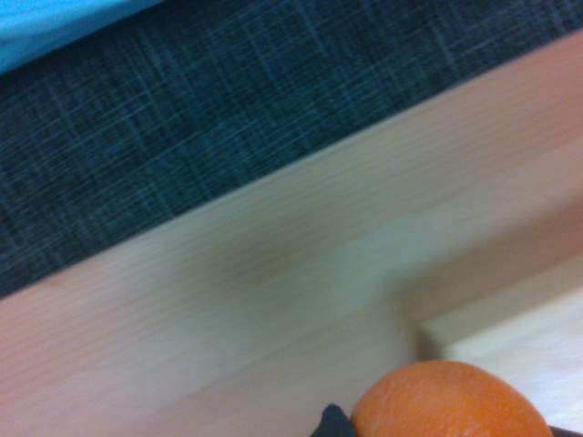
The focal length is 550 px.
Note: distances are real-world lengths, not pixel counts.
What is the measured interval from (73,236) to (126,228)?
0.176 feet

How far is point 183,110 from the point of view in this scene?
0.586 m

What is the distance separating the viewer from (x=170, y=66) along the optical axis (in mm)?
584

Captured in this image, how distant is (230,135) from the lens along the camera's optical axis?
1.935ft

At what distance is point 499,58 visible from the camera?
0.613 m

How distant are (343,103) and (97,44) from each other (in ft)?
0.868

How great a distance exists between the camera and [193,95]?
1.923 ft

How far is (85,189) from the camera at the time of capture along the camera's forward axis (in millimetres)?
578

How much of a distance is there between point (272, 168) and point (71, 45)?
243 mm

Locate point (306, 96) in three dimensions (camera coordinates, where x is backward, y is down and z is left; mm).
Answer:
(-597, -133, -17)

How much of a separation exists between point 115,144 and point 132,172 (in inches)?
1.34

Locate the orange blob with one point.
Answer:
[451,401]

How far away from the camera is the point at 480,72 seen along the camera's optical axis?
610mm

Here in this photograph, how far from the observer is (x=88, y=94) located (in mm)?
577

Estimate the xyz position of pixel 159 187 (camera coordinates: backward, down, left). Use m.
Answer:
(-0.584, -0.035, 0.139)
